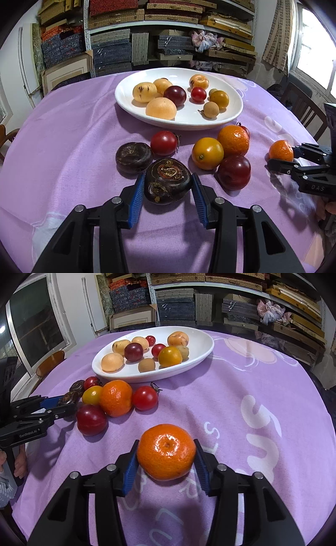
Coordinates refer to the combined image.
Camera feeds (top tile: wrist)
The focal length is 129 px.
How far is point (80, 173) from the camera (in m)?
0.132
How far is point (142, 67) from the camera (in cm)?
117.6
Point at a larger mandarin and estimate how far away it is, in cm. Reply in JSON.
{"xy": [233, 140], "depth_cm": 14.1}
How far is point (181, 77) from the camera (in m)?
0.325
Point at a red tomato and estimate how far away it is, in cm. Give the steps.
Pixel: (164, 143)
Edges: (150, 143), (178, 143)
Span in the image = 178 - 150 = 28 px
Physical span ≈ 3.4 cm
Depth = focal length · physical span / span in the image = 129 · 3.4 / 28 = 15.7 cm
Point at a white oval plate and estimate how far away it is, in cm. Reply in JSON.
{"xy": [210, 124], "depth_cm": 16.1}
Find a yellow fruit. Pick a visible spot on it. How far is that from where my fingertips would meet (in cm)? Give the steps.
Where the fingertips would meet: pixel (168, 176), depth ≈ 13.1 cm
Yellow fruit: pixel (207, 153), depth ≈ 13.2 cm
Forward = object depth - fingertip depth = 13.2 - 13.1 = 0.1 cm
Right of the fingertips ≈ 4.2 cm
Down from the fingertips ≈ -2.4 cm
Total distance = √(forward² + right² + down²) = √(0.1² + 4.2² + (-2.4)²) = 4.8 cm
